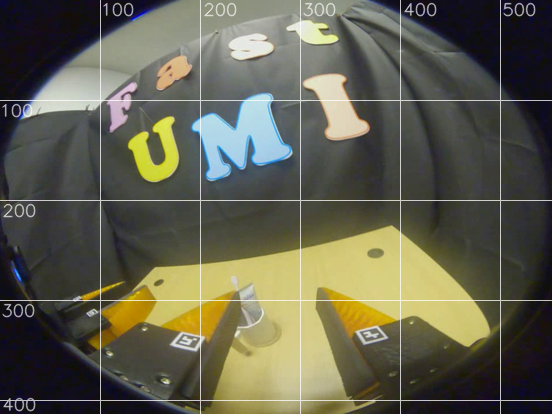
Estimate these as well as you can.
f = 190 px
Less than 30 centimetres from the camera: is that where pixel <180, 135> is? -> no
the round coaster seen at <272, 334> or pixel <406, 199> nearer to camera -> The round coaster seen at <272, 334> is nearer the lens.
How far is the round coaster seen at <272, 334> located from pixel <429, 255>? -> Roughly 82.9 centimetres in a straight line.
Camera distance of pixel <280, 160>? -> Somewhere near 64.4 centimetres.
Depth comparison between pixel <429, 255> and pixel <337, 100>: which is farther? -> I think pixel <429, 255>.
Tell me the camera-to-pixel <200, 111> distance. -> I'd say 61.4 centimetres.
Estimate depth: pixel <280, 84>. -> Roughly 55.8 centimetres.
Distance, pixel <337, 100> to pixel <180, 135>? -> I get 64.4 centimetres.
